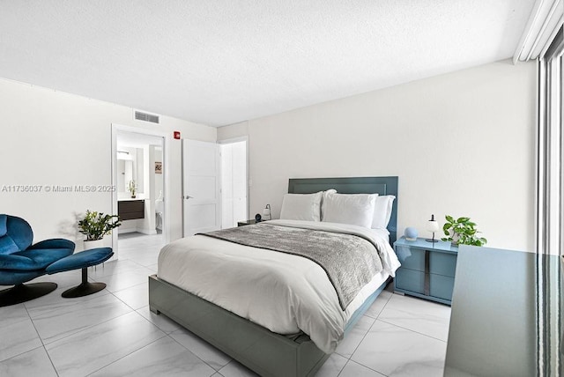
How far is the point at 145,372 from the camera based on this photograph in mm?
1602

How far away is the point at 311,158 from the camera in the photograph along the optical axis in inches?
159

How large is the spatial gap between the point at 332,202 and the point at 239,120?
269 centimetres

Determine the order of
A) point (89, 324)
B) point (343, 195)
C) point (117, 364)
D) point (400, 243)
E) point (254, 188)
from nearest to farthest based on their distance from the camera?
point (117, 364), point (89, 324), point (400, 243), point (343, 195), point (254, 188)

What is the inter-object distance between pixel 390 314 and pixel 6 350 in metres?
2.99

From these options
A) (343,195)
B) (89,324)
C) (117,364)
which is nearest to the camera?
(117,364)

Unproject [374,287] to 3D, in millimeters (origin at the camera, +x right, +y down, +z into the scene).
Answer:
(832, 888, 2279)

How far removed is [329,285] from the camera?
1.61 meters

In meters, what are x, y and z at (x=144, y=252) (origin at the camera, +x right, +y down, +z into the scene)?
(-2.44, 1.13, 4.50)

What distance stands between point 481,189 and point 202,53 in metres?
3.17

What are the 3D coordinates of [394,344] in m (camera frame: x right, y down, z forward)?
(0.83, 1.16, 1.88)

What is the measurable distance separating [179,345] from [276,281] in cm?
101

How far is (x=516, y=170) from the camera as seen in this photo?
254 centimetres

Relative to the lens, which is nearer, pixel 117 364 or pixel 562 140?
pixel 117 364

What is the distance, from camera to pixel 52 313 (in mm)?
2332

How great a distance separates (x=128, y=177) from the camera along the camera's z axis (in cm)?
680

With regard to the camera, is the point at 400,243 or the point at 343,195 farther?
the point at 343,195

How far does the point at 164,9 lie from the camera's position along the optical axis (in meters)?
1.81

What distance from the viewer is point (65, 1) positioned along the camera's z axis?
1728 mm

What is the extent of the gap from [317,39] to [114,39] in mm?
1738

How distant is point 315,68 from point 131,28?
1722 millimetres

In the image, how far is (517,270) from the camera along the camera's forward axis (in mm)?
1219

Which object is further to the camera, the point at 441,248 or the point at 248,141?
the point at 248,141
